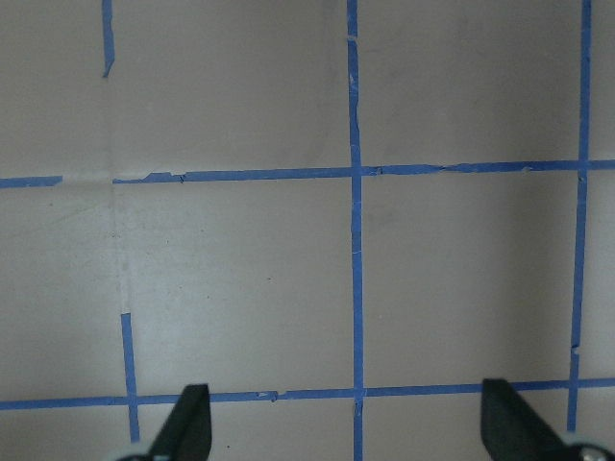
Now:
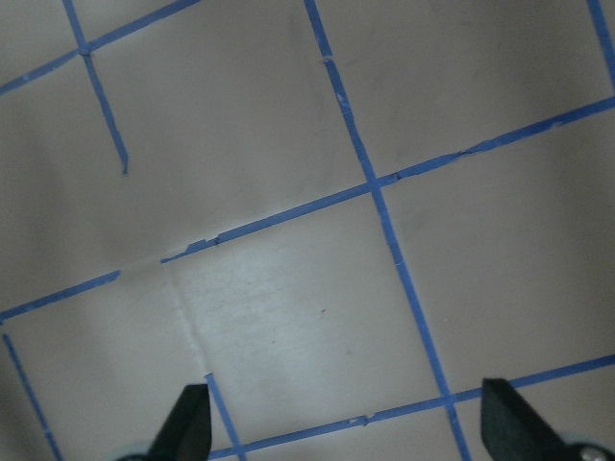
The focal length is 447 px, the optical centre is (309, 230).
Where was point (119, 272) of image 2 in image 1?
[61, 179]
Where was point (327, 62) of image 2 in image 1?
[350, 42]
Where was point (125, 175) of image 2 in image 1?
[104, 79]
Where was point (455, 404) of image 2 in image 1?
[364, 398]
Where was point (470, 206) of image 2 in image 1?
[434, 219]
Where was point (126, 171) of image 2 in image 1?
[107, 75]
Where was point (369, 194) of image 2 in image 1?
[349, 179]
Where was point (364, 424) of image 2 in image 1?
[273, 399]
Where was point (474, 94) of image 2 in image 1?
[468, 119]
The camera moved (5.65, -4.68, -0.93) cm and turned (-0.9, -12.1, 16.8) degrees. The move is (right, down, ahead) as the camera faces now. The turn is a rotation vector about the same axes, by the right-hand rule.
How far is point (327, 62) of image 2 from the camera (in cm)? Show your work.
Match in image 1: (350, 42)
Lens distortion: small
With the camera's turn undone = (350, 42) rotated by (0.9, 12.1, -16.8) degrees = (387, 10)
Disparity in x = 387 - 327 = 60 px
Pixels from centre = 387 - 309 = 78 px
Depth = (focal length * move right - pixels from centre * move ahead) / disparity = (447 * 5.65 - 78 * (-0.93)) / 60 = (2525.55 - (-72.54)) / 60 = 2598.09 / 60 = 43.3 cm
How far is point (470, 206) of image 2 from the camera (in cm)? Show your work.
Match in image 1: (434, 219)
Lens distortion: small
With the camera's turn undone = (434, 219) rotated by (0.9, 12.1, -16.8) degrees = (532, 157)
Disparity in x = 532 - 470 = 62 px
Pixels from centre = 532 - 309 = 223 px
Depth = (focal length * move right - pixels from centre * move ahead) / disparity = (447 * 5.65 - 223 * (-0.93)) / 62 = (2525.55 - (-207.39)) / 62 = 2732.94 / 62 = 44.1 cm
